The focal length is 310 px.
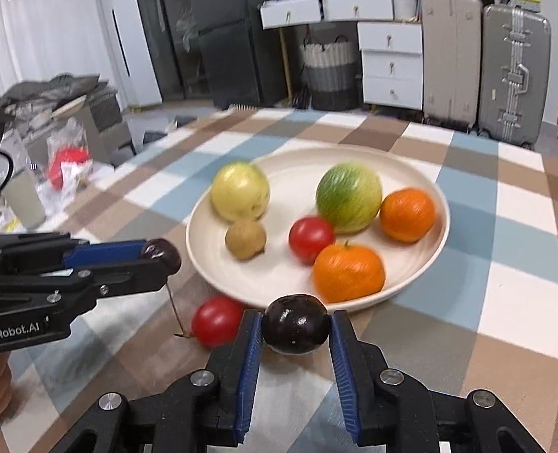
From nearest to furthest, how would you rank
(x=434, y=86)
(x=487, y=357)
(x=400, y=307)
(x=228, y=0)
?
(x=487, y=357)
(x=400, y=307)
(x=434, y=86)
(x=228, y=0)

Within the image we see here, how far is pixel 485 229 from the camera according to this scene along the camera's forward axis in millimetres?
211

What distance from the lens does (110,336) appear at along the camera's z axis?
0.188 m

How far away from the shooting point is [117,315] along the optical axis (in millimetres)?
203

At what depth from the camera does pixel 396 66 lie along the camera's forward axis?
4.508 ft

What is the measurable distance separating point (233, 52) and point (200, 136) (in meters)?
1.771

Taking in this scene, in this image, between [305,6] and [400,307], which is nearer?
[400,307]

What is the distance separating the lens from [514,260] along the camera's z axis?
0.180 metres

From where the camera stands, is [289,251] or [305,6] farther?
[305,6]

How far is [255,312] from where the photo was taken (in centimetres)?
11.8

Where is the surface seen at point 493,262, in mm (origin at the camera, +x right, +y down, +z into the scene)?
(155, 24, 184)

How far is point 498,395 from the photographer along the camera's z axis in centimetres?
11.3

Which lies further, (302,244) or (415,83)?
(415,83)

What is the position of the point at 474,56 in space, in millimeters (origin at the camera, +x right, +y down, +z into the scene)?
(905, -829, 1082)

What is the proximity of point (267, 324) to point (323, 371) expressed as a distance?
62 mm

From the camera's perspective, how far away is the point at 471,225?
0.217 meters

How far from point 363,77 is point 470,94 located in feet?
1.938

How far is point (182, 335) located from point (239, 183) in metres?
0.118

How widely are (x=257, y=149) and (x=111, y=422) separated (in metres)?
0.365

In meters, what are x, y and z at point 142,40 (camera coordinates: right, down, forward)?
(-1.330, -1.803, 2.373)

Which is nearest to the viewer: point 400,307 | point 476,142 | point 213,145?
point 400,307

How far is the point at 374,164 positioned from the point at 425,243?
0.104 meters

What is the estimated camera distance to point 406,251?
0.202 metres
